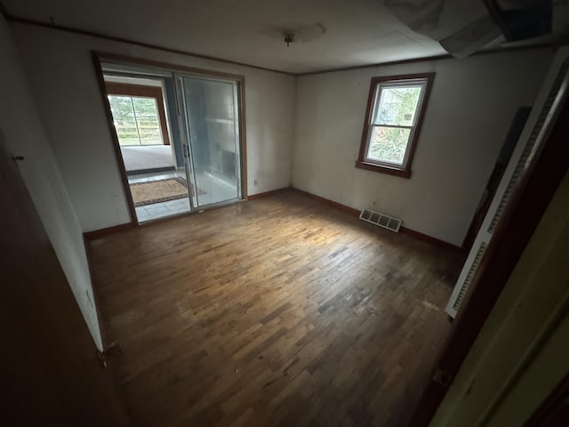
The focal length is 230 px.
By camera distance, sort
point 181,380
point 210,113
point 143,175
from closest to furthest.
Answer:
point 181,380, point 210,113, point 143,175

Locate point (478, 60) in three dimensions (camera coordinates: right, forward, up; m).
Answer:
(2.07, 2.40, 1.63)

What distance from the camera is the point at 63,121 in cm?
243

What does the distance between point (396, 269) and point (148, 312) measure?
2.55 meters

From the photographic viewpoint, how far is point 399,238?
325 cm

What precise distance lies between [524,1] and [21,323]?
97.9 inches

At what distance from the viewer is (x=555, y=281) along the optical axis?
0.33 m

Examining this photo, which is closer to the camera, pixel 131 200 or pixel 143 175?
pixel 131 200

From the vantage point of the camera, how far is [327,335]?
5.84 ft

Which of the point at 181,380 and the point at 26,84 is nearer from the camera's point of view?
the point at 181,380

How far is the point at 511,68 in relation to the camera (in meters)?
2.24

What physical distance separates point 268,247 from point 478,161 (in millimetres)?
2662

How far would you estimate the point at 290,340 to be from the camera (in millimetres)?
1732

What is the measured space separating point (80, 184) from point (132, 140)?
228 inches

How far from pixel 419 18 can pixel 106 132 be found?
10.7 ft

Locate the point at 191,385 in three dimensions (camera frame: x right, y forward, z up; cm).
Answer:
(-59, 142, -109)

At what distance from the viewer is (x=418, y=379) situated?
151 centimetres

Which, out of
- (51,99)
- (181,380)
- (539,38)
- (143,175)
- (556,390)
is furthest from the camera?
(143,175)

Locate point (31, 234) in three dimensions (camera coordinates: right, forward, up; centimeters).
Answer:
(-62, 55, -5)

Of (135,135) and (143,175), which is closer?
(143,175)

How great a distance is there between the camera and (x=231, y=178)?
163 inches

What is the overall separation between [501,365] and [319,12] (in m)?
2.14

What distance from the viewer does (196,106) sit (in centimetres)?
338
